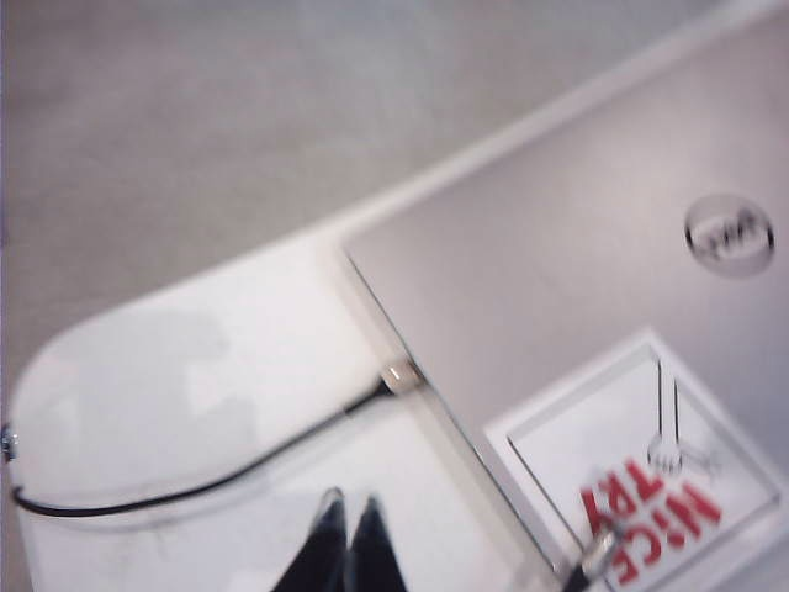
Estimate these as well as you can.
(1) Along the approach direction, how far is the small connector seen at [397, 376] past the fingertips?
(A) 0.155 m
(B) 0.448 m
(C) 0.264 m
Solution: A
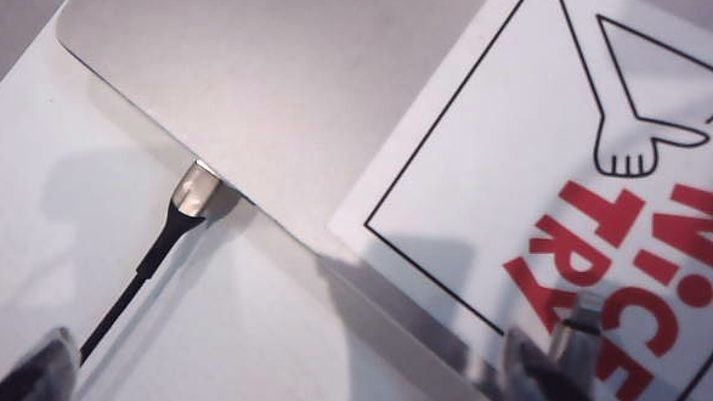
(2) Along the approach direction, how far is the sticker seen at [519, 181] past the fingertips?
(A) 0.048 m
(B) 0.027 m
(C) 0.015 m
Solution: A
